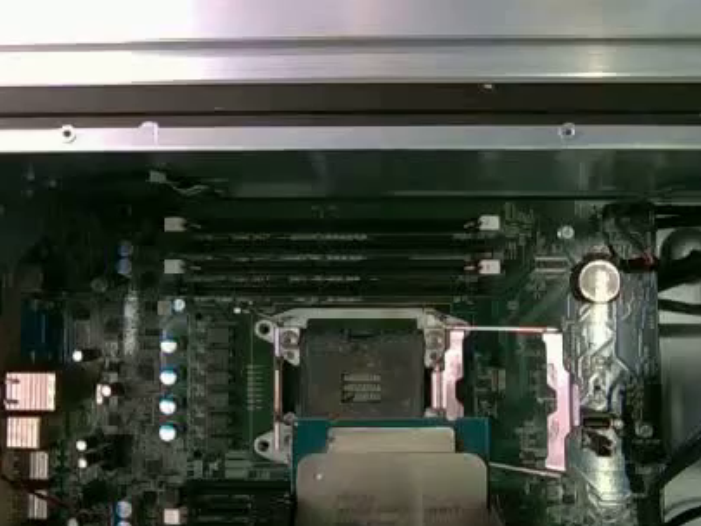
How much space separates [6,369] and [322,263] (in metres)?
0.152

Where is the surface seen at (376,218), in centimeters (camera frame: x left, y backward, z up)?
(-1.3, -33.4, 2.1)

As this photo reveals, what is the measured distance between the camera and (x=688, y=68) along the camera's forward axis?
1.167ft

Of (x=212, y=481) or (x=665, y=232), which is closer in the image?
(x=212, y=481)

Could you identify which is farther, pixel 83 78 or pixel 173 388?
pixel 83 78

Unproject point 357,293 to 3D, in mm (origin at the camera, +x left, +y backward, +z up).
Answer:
(-3, -332, -14)

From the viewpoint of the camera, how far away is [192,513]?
1.055 feet

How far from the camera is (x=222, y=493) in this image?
326mm

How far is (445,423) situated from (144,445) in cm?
21.6

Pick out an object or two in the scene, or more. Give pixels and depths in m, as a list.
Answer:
- cpu cover (559, 409): 0.324 m

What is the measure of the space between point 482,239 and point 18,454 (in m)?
0.237

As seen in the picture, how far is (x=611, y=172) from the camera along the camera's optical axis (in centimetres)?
27.0

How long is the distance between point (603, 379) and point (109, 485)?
0.242 m

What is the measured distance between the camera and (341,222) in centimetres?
33.5

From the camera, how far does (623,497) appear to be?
1.070ft

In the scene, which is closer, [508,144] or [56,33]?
[508,144]

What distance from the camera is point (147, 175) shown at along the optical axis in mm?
291

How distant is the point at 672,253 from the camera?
0.348 meters
